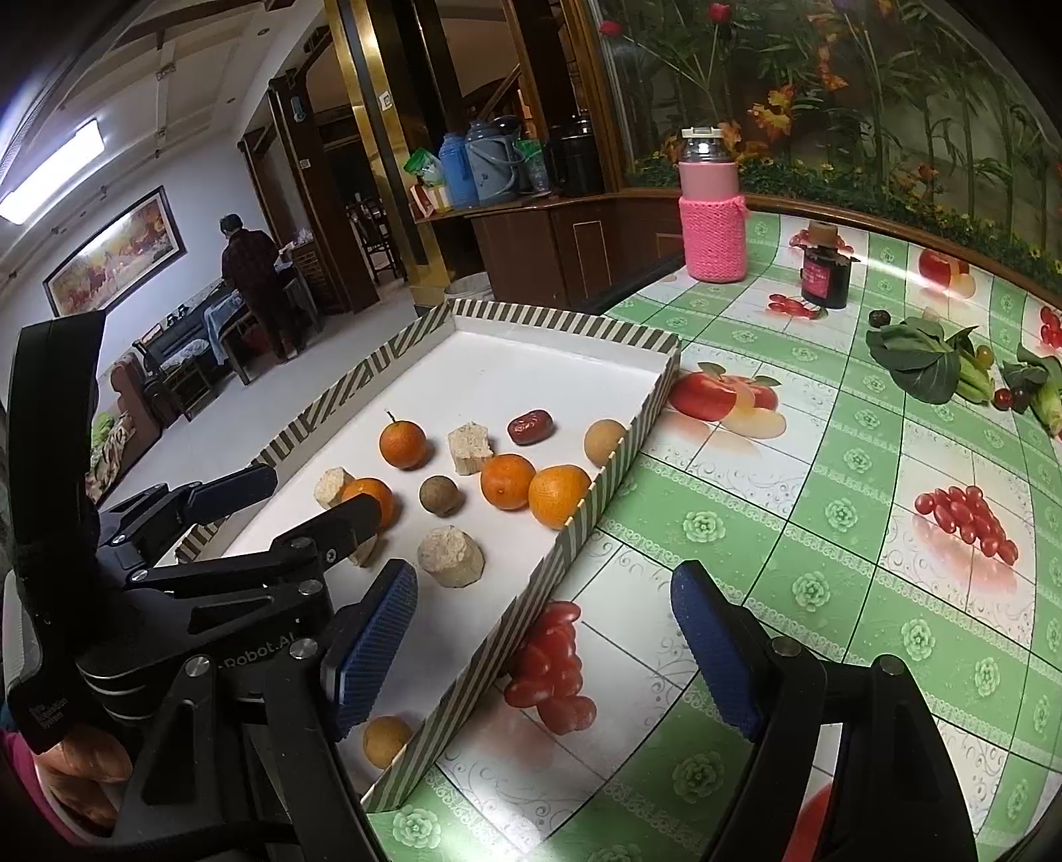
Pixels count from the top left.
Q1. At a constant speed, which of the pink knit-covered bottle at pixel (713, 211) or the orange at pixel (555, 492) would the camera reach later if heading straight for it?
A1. the pink knit-covered bottle

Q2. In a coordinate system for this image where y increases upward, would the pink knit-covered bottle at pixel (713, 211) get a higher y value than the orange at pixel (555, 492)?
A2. yes

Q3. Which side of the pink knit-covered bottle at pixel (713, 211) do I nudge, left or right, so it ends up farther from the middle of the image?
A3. left

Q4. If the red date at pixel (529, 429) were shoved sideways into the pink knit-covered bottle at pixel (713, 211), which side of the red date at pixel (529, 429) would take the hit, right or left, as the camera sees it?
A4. right

